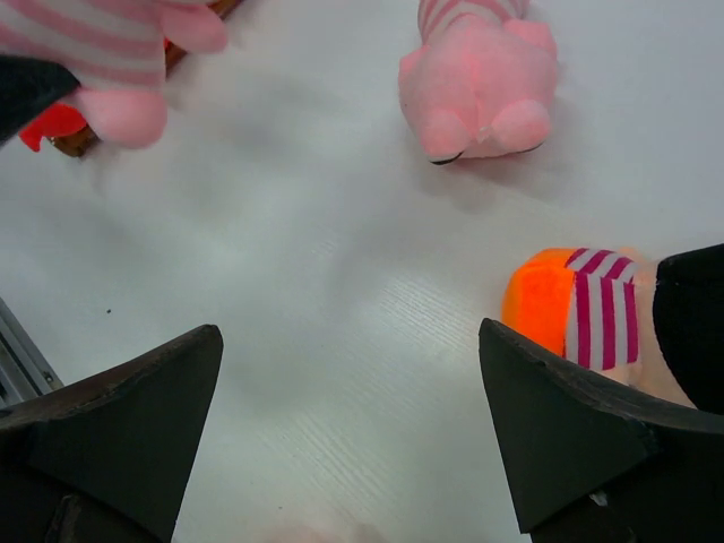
Prompt: which of the spot at pixel (341, 33) and the spot at pixel (102, 463) does the camera see from farther away
Response: The spot at pixel (341, 33).

Prompt: Which is the more distant of the spot at pixel (384, 87) and the spot at pixel (588, 111)?
Response: The spot at pixel (384, 87).

Prompt: What is the direct line distance between the spot at pixel (660, 39) and the spot at pixel (588, 111)?
Response: 7.9 cm.

Prompt: If I'm looking through this camera, how far away is the spot at pixel (660, 39)?
Response: 34.3 cm.

Prompt: Find the distance between the spot at pixel (18, 71) and the camera.
Response: 21.3 cm.

Prompt: Depth reading at the spot at pixel (701, 136)?
Response: 31.0 cm.

